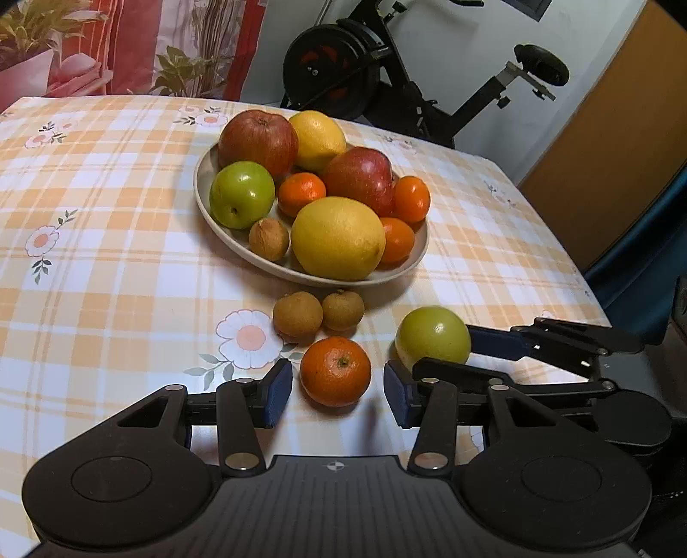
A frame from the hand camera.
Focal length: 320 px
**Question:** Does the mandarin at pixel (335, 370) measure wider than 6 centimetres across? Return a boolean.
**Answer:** False

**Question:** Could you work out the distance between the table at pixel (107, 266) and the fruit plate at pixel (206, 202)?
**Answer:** Looks like 8.2 centimetres.

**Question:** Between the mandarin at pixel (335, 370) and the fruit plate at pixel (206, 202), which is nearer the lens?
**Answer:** Going with the mandarin.

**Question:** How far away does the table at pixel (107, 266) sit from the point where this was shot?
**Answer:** The depth is 17.0 centimetres.

